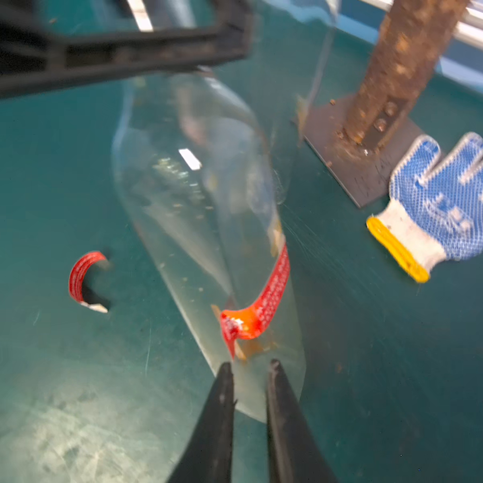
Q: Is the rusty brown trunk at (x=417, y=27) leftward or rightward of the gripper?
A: Right, that's it.
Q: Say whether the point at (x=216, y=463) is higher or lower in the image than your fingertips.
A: The point at (x=216, y=463) is lower in the image.
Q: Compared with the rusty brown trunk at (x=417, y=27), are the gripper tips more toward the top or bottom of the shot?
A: The gripper tips are closer to the bottom edge than the rusty brown trunk at (x=417, y=27).
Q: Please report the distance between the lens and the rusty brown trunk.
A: 21.3 cm.
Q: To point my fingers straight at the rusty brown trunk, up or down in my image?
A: That's a move up.
